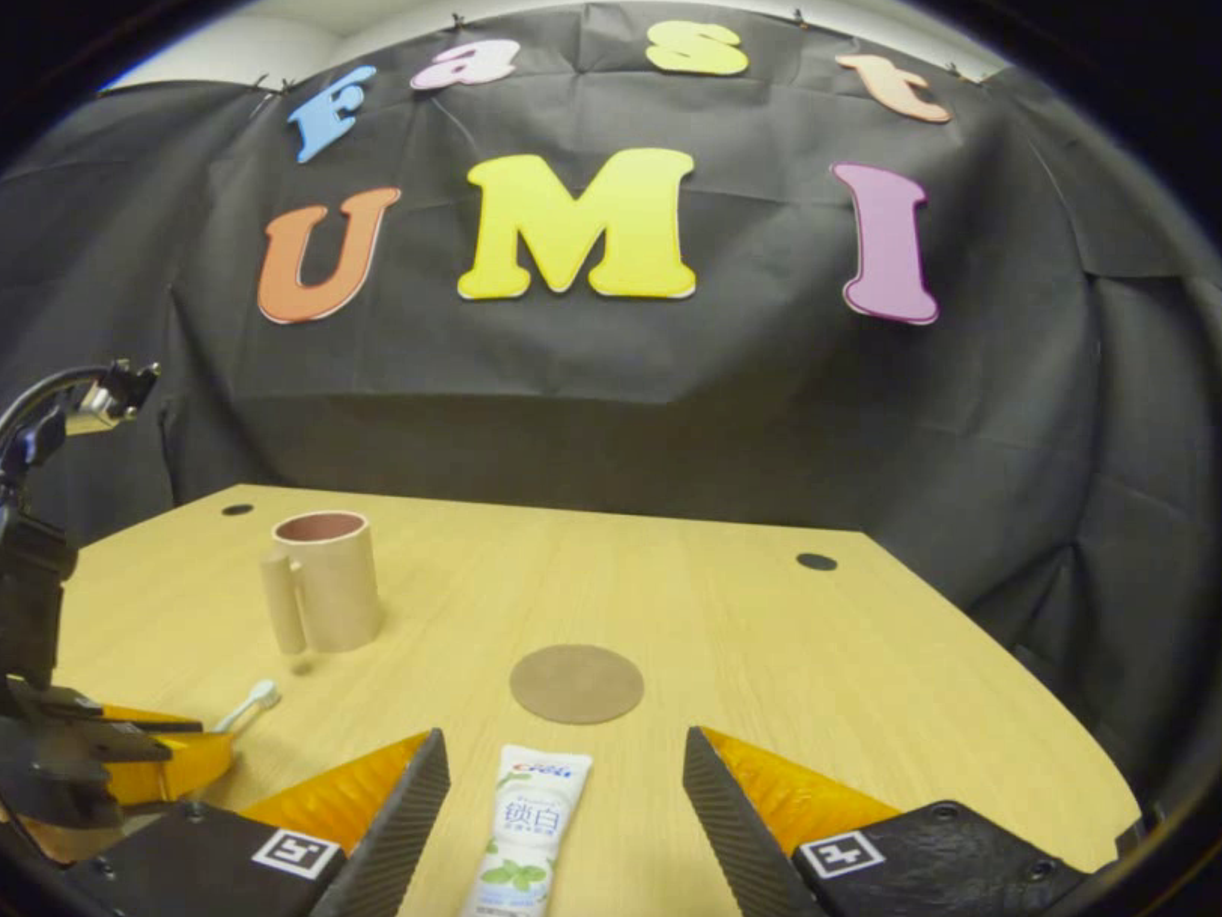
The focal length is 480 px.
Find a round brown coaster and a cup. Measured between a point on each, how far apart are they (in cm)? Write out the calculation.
Round brown coaster: pixel (574, 681), depth ~ 30.6 cm
Cup: pixel (319, 565), depth ~ 28.1 cm
Difference across the image ~ 18.7 cm
Depth difference = 30.6 - 28.1 = 2.5 cm
Distance = sqrt(difference across the image**2 + depth difference**2) = sqrt(18.7**2 + 2.5**2) = 18.9 cm
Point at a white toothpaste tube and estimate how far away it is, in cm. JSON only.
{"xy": [541, 779], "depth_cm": 20.4}
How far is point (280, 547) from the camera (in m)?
0.271
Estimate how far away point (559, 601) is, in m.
0.416
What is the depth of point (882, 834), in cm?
6.1
